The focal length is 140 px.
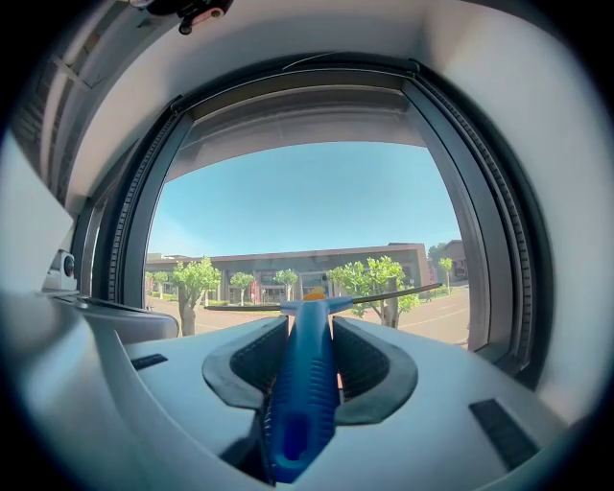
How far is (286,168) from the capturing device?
42.2 cm

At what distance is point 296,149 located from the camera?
16.49 inches

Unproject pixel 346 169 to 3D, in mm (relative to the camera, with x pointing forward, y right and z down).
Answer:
(400, 111, -237)

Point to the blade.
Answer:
(383, 295)

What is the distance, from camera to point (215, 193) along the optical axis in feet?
1.42

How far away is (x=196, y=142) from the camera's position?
43.0 centimetres

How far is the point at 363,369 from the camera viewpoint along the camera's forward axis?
6.1 centimetres

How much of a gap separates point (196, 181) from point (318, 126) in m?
0.49

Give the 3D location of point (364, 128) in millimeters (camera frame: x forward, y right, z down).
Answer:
(390, 181, -399)

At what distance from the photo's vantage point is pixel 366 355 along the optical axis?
0.06m

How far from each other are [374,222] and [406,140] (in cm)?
31.8

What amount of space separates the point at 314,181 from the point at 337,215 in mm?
124

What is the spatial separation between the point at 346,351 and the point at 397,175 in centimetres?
48.4

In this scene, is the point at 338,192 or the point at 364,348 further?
the point at 338,192

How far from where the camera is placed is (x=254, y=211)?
1.408 feet

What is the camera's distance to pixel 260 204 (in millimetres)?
428

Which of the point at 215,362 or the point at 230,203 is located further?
the point at 230,203

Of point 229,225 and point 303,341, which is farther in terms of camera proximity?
point 229,225
